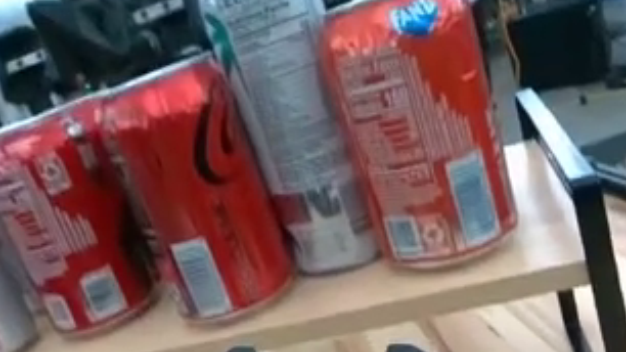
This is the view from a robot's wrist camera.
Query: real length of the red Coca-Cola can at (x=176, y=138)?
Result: 12.0 cm
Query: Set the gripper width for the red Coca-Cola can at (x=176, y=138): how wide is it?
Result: 5.9 cm
